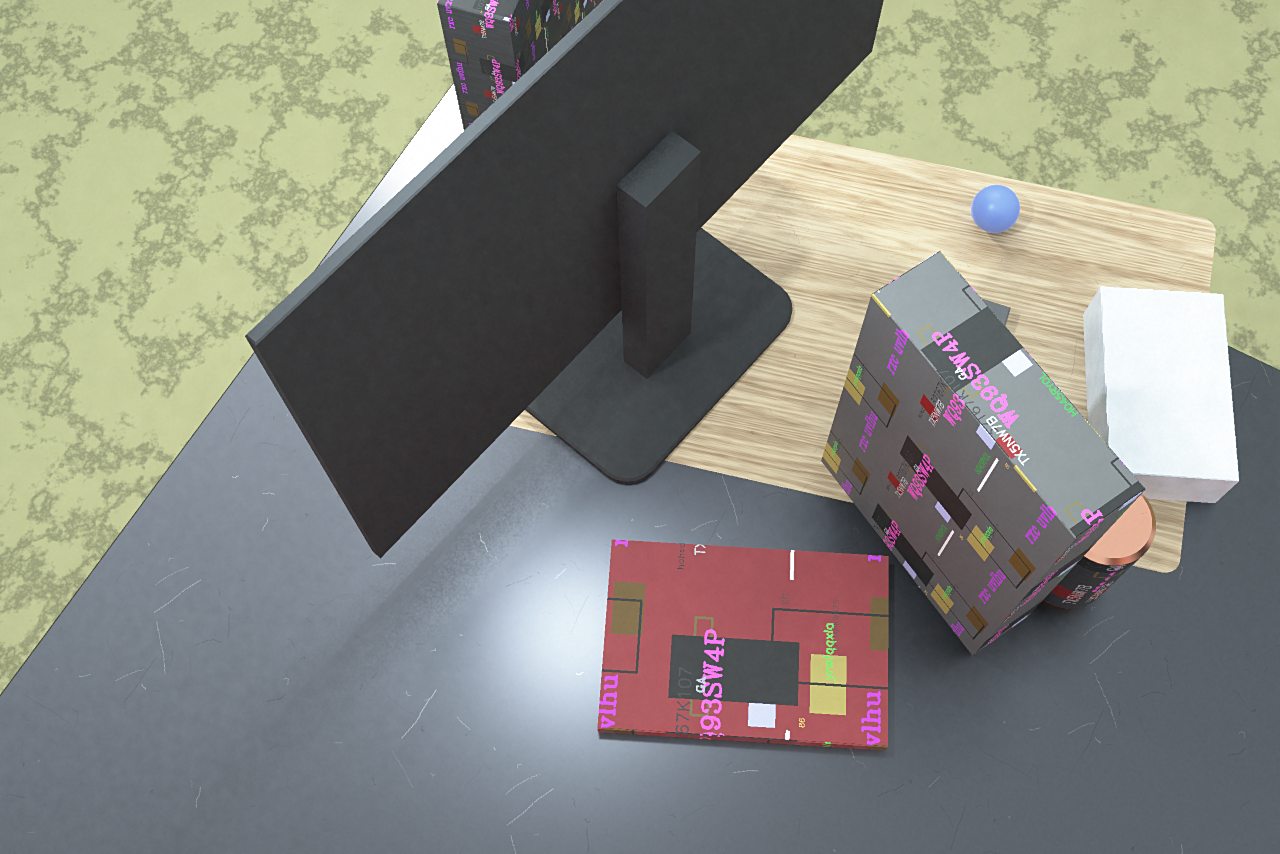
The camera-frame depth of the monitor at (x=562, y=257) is 95 centimeters.
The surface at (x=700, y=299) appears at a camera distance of 121 centimeters.
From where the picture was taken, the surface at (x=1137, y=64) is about 214 centimeters away.
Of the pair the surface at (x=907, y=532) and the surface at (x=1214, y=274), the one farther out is the surface at (x=1214, y=274).
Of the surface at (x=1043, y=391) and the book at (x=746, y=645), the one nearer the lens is the surface at (x=1043, y=391).
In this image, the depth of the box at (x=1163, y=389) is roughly 113 centimeters.
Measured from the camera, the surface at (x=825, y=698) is 108 centimeters away.
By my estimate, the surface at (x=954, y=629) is 111 centimeters from the camera.
